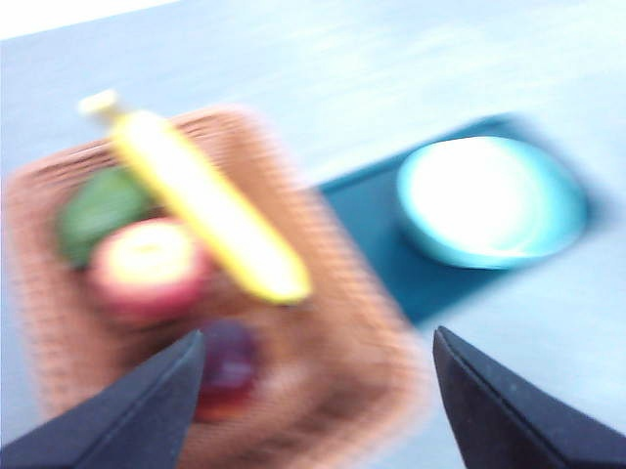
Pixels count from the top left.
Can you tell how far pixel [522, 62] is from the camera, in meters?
0.569 meters.

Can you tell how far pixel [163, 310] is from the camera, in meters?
0.284 meters.

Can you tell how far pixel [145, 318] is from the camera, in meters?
0.285 meters.

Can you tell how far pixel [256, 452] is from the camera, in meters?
0.287 meters.

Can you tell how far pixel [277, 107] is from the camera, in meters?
0.483 meters.

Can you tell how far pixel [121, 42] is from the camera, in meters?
0.523 meters.

